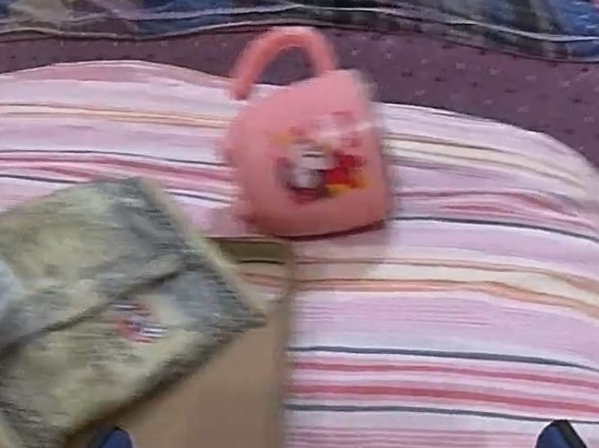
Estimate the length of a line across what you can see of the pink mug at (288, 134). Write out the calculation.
True size ≈ 7.2 cm
Edge pixels: (224, 148), (376, 117)
Size in pixels = √((376 − 224)² + (148 − 117)²) = 155 px
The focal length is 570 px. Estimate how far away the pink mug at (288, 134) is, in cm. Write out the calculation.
Distance = focal length × true size ÷ size in pixels = 570 × 7.2 ÷ 155 = 26.5 cm
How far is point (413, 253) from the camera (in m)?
0.269
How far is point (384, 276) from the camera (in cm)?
25.5
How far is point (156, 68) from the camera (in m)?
0.416
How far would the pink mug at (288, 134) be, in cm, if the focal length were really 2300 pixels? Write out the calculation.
Distance = focal length × true size ÷ size in pixels = 2300 × 7.2 ÷ 155 = 106.8 cm
